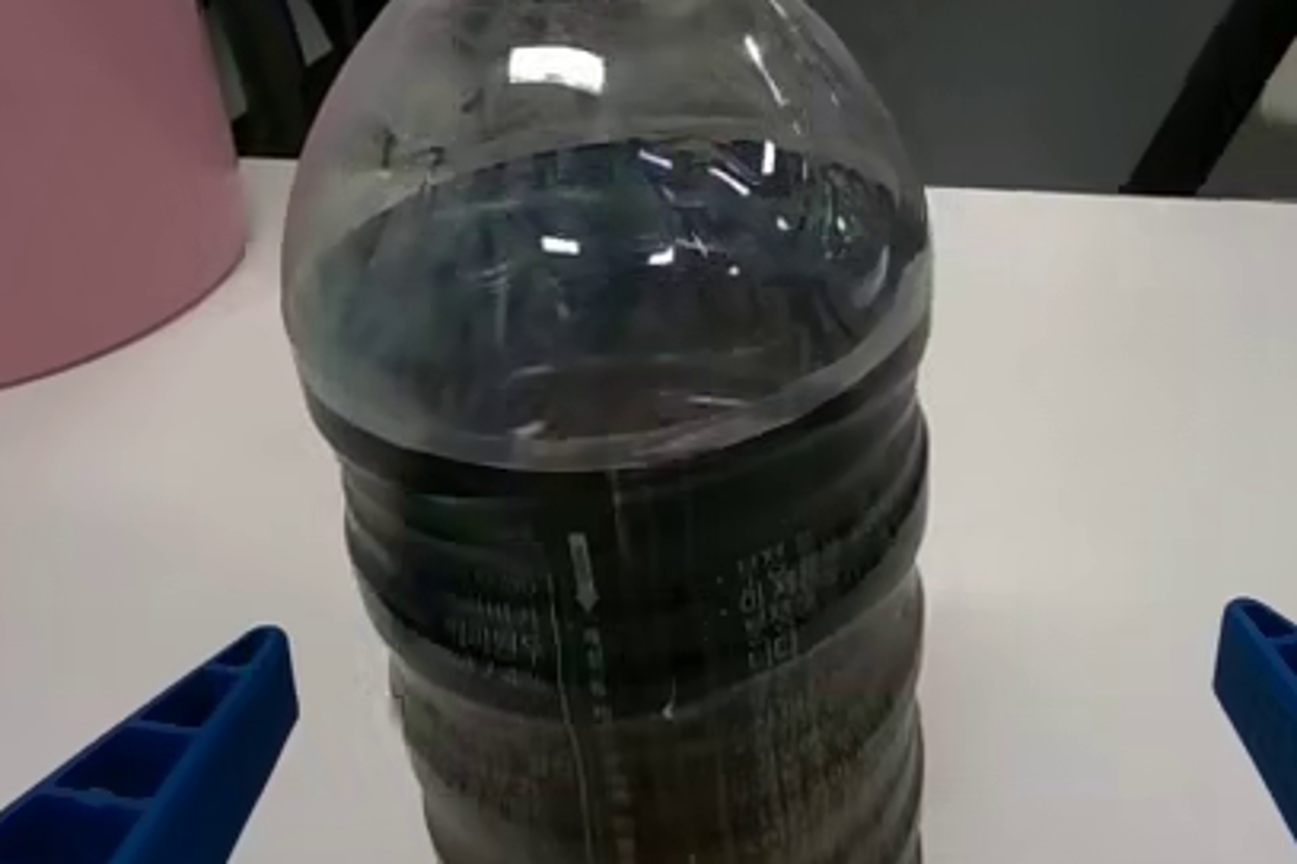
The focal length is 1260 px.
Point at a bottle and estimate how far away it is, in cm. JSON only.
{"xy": [610, 326], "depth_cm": 10.8}
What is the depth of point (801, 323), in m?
0.113
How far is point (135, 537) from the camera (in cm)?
28.7
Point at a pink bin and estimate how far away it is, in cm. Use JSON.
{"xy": [116, 164], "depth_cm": 34.2}
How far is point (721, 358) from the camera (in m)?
0.110
